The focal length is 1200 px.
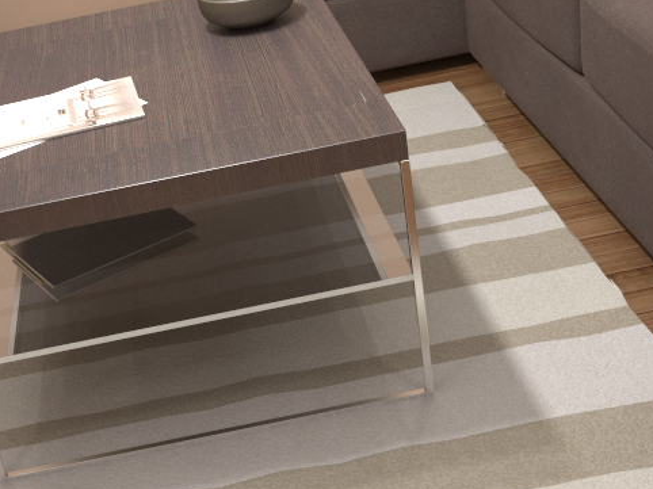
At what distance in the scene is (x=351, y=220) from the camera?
8.03ft

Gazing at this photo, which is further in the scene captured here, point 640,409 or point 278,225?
point 278,225

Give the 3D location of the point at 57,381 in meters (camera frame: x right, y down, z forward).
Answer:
(-0.58, 0.30, 2.55)

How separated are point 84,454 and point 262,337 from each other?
0.49 metres

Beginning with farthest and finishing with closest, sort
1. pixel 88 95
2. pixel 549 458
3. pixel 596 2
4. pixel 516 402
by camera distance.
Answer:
pixel 596 2 > pixel 88 95 > pixel 516 402 > pixel 549 458

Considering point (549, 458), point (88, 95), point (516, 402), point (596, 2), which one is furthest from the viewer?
point (596, 2)

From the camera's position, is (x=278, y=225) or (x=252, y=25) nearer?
(x=278, y=225)

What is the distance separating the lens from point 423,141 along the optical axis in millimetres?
3403

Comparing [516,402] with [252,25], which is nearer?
[516,402]

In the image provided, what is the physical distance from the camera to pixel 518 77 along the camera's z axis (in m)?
3.33

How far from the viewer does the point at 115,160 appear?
2.14 meters

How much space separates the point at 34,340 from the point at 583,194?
4.76 feet

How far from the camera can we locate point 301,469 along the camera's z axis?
218cm

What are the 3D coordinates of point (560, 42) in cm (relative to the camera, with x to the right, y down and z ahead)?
(55, -47, 290)

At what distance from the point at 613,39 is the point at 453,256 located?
596mm

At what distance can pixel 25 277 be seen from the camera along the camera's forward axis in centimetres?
242

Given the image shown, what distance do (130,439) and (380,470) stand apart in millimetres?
512

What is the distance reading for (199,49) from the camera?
263 cm

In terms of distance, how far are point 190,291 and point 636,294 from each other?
0.95 m

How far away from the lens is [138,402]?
2436 millimetres

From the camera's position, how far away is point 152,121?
2286 mm

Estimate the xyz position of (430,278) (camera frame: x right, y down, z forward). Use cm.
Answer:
(23, 8, 273)

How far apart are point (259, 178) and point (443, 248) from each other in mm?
875
